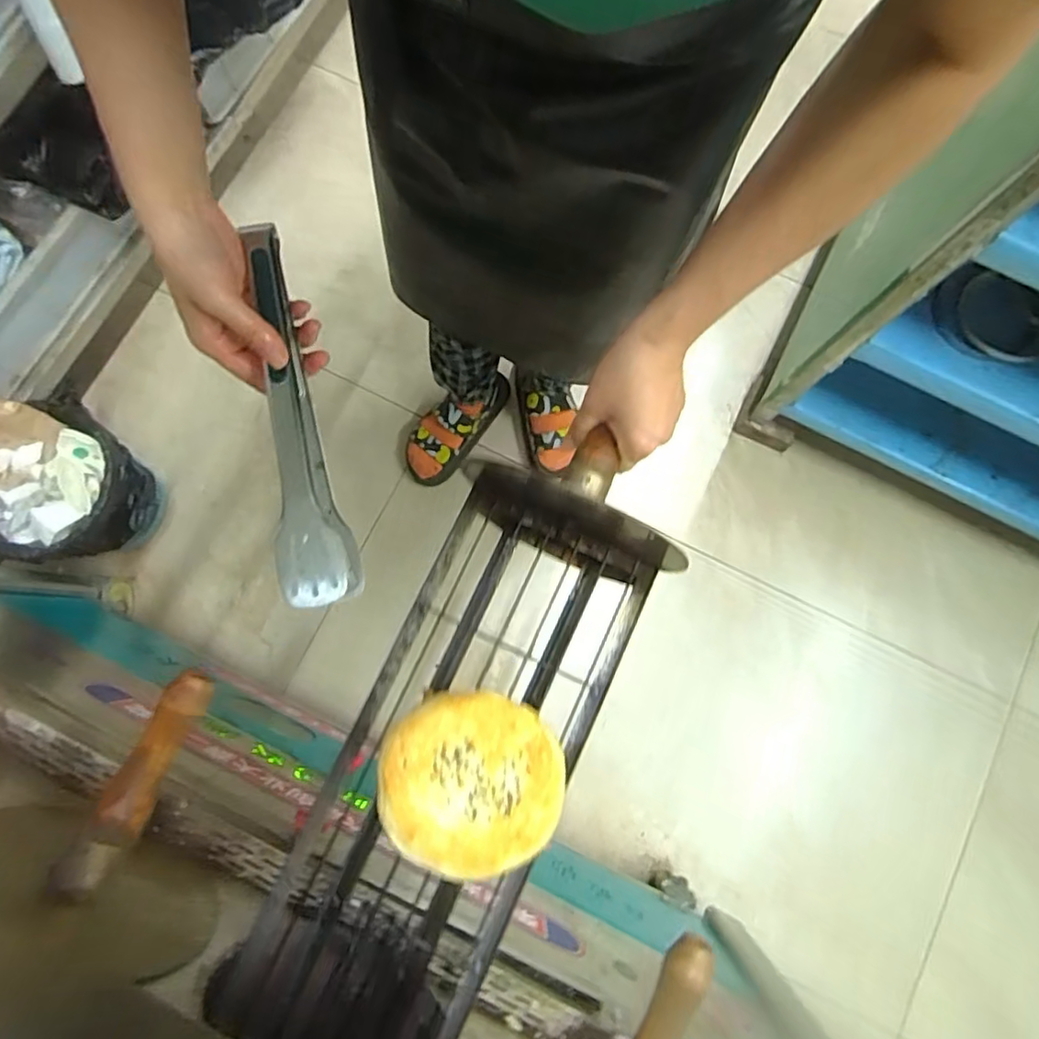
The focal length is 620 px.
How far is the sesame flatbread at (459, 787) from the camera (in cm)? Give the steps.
Edges: (471, 691), (471, 883)
Real size ≈ 12.2 cm
Size in the image = 883 − 691 = 192 px
Depth = focal length × real size ÷ size in the image = 620 × 12.2 ÷ 192 = 39.4 cm
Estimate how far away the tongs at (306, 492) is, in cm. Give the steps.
Edges: (261, 224), (326, 607)
Real size ≈ 26.9 cm
Size in the image = √((326 − 261)² + (607 − 224)²) = 388 px
Depth = focal length × real size ÷ size in the image = 620 × 26.9 ÷ 388 = 43.0 cm
